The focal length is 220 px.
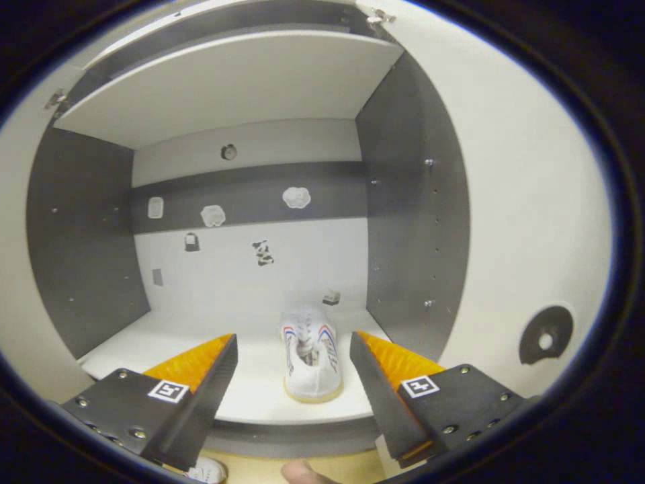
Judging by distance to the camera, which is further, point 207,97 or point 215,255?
point 215,255

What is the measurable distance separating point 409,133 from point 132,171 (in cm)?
54.5

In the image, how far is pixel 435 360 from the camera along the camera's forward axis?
0.163m

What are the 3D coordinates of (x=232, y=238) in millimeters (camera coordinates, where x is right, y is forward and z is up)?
(-172, 388, 9)

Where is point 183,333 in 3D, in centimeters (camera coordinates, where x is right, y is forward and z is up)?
(-26.0, 31.3, -20.2)

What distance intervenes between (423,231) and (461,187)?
8.5 centimetres

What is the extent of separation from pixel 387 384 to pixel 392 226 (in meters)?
0.258

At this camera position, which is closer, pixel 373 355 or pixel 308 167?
pixel 373 355

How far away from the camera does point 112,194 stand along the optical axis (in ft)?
0.859

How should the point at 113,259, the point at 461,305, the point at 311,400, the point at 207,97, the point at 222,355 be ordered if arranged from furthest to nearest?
the point at 113,259 → the point at 207,97 → the point at 311,400 → the point at 461,305 → the point at 222,355

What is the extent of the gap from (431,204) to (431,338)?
0.154m

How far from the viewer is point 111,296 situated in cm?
24.7

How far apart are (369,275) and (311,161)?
27.8 centimetres

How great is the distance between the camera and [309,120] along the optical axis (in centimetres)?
38.0

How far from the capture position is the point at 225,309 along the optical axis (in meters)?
0.407

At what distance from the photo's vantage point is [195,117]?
285 mm

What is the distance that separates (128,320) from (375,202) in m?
0.572

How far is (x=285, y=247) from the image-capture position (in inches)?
16.01

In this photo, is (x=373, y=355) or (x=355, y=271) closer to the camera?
(x=373, y=355)

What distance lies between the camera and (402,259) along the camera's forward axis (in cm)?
27.6

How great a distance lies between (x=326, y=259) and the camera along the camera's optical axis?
1.380 ft

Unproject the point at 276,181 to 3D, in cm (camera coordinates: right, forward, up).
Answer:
(-8.4, 38.6, 13.2)

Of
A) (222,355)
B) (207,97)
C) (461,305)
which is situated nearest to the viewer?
(222,355)
